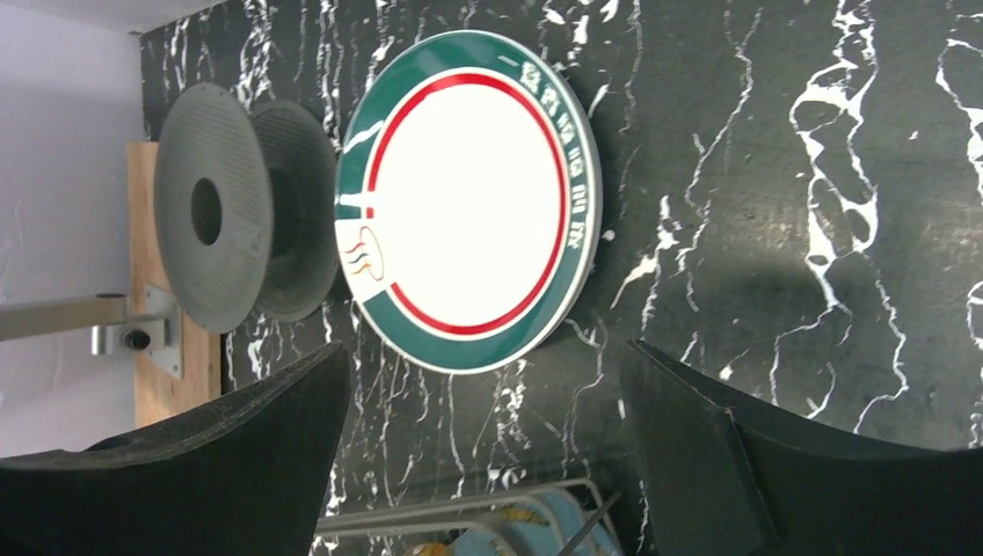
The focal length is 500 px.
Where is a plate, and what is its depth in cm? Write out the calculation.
Position in the image: (468, 197)
Edges: (451, 373), (485, 33)
Span in the image = √((485 - 451)² + (373 - 33)²) = 342 px
Actual span ≈ 19.5 cm
Depth = focal length · actual span / span in the image = 500 · 19.5 / 342 = 28.5 cm
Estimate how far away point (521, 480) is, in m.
0.321
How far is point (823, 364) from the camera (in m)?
0.217
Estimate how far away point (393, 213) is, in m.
0.346
